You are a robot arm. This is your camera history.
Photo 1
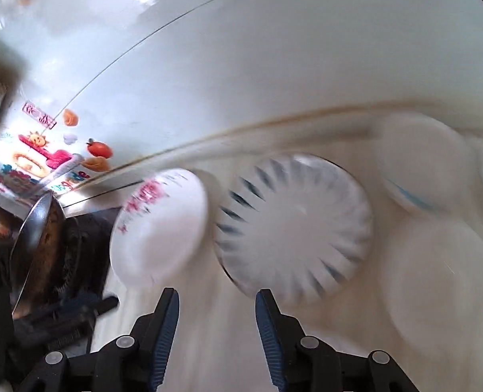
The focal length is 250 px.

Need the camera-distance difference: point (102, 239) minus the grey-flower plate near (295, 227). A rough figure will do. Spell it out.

Sixteen centimetres

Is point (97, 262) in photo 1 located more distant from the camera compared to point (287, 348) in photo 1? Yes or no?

Yes

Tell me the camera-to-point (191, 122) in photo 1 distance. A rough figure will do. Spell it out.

Thirty-three centimetres

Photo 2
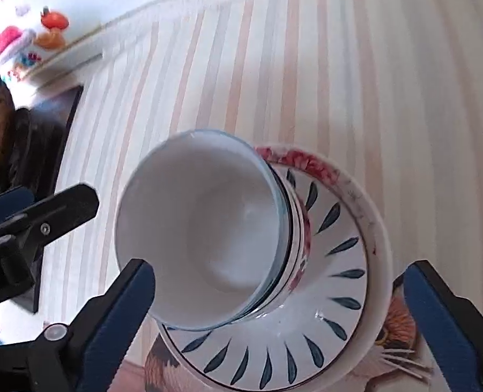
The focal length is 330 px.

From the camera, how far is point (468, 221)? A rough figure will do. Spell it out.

Twenty-one centimetres

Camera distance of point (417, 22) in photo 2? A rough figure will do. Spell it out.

Twenty-seven centimetres

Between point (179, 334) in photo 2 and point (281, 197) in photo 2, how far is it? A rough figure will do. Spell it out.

Seventeen centimetres

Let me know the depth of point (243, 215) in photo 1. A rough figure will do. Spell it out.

Thirty-one centimetres

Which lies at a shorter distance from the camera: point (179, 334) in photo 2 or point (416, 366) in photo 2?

Point (416, 366) in photo 2

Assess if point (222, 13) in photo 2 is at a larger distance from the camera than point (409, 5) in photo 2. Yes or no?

Yes

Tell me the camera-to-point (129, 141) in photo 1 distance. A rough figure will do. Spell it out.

Thirty-eight centimetres

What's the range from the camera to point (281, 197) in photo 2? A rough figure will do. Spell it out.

Fifteen centimetres

